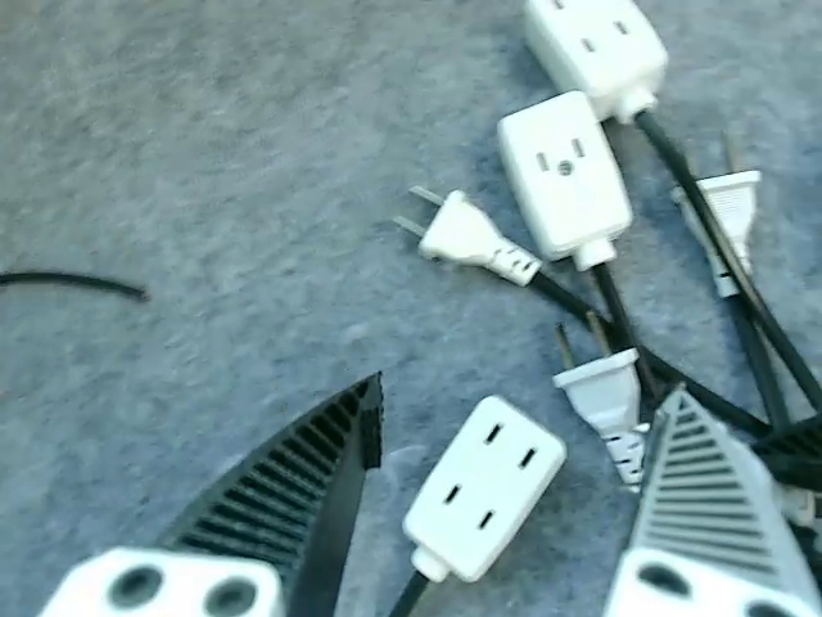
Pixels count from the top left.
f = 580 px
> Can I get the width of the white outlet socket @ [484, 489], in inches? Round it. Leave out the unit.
1
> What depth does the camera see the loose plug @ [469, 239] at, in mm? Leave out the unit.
198
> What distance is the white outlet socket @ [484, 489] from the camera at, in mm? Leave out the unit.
168
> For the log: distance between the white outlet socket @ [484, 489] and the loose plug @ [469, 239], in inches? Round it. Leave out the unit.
3
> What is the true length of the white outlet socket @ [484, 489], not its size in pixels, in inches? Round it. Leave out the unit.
2
